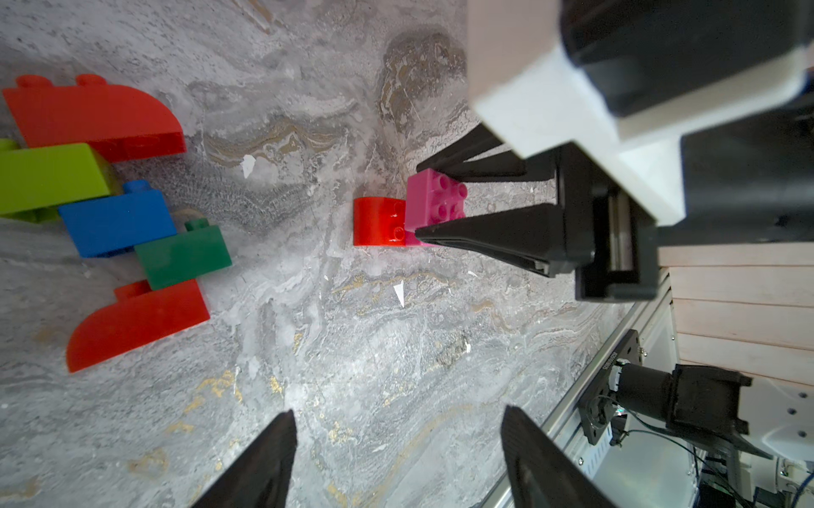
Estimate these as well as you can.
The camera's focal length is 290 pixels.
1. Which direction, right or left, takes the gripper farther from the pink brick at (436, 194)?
left
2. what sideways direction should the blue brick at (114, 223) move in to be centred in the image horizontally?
right
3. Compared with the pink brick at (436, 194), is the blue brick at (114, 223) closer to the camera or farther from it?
closer
